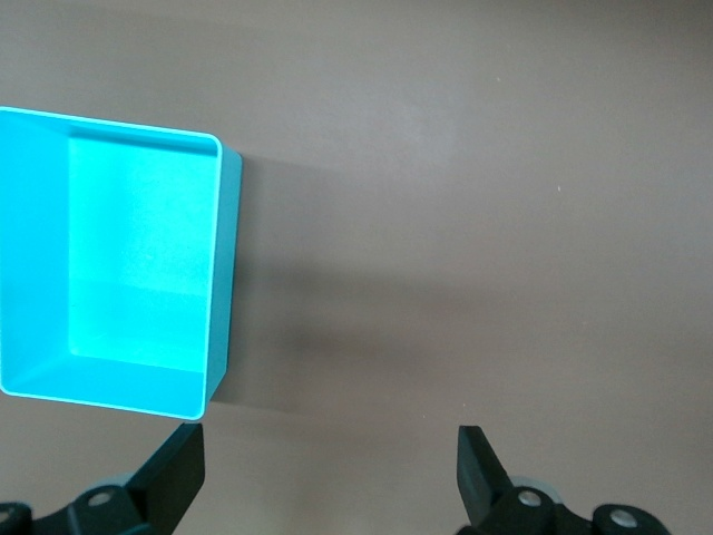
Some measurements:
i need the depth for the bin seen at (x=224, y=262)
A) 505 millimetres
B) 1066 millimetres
A
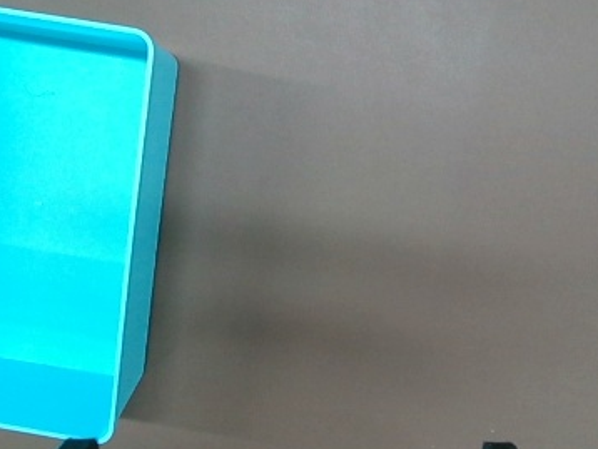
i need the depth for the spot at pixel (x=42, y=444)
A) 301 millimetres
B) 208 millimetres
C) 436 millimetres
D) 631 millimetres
D
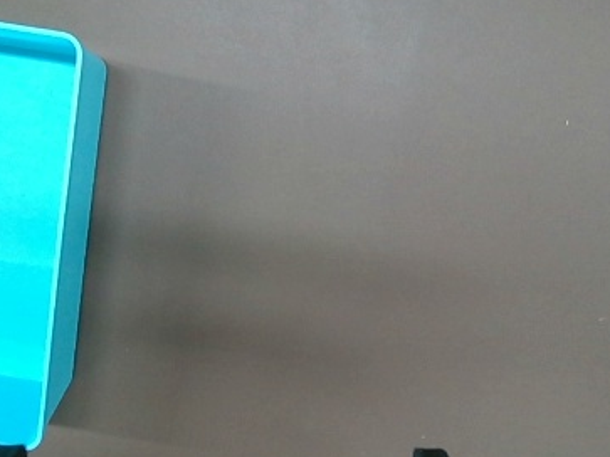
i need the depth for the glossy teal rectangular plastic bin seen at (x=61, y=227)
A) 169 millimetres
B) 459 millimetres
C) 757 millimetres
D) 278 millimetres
B
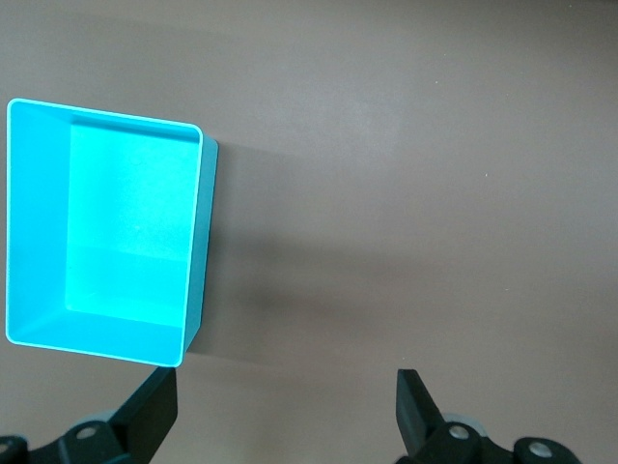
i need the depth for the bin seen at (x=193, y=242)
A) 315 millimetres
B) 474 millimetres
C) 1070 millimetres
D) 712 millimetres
B
